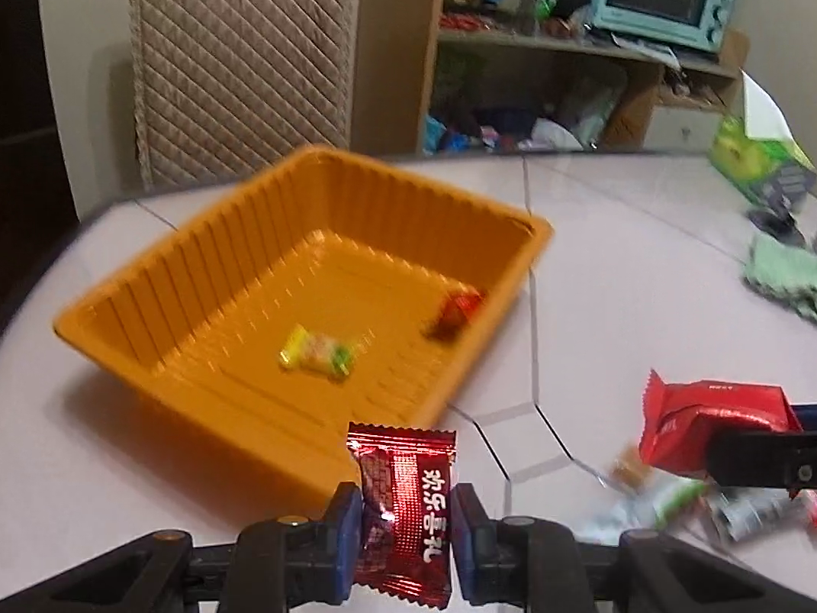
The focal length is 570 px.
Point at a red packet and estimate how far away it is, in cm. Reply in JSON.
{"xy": [403, 465], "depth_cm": 16.2}
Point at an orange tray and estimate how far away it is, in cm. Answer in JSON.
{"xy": [352, 247], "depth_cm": 46.6}
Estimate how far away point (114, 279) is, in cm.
31.2
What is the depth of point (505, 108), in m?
1.352
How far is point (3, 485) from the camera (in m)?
0.274
